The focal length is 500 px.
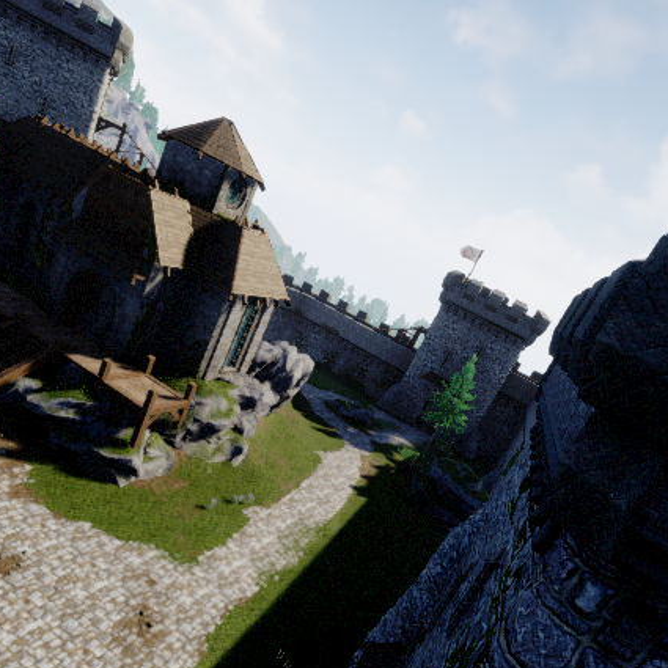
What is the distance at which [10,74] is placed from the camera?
47.0 metres

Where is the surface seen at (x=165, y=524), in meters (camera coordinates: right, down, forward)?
(-7.88, 9.00, 22.72)

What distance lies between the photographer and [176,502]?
24621 mm

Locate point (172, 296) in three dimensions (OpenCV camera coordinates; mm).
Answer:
(-9235, -1923, 29497)

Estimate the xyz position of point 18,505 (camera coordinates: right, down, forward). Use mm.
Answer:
(-12943, 7114, 20089)

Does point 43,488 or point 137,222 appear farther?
point 137,222

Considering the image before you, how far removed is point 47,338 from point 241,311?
10.3 meters

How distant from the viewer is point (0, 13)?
4565cm

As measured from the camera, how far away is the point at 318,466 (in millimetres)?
35524

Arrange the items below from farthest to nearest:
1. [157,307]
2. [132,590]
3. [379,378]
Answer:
[379,378], [157,307], [132,590]

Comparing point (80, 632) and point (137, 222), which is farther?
point (137, 222)

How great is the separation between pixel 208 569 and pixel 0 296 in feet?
64.5

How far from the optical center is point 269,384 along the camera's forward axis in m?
35.7

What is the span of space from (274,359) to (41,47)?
34786 millimetres

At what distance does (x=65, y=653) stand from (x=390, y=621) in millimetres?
10435

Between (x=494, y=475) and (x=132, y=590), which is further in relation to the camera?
(x=494, y=475)

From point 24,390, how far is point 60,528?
7225 mm

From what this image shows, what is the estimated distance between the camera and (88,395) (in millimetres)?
24396

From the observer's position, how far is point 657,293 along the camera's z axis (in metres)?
4.88

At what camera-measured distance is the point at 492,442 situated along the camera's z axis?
57.2 meters

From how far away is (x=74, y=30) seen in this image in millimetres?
47225

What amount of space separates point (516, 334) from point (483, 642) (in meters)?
49.7

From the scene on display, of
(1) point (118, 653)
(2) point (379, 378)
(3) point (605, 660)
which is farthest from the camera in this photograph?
(2) point (379, 378)
